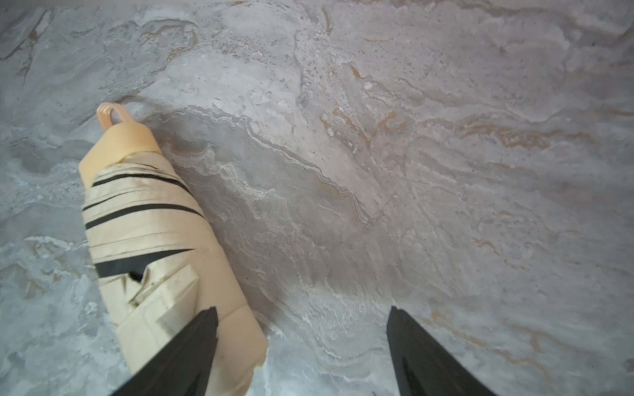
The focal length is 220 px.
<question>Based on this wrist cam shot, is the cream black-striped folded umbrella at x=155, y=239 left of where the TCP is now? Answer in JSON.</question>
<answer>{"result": true}</answer>
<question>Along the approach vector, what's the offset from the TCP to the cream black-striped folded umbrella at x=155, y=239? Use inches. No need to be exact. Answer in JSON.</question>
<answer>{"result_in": 1}</answer>
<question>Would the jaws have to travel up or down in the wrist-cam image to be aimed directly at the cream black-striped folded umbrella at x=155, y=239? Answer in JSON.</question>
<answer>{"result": "up"}</answer>
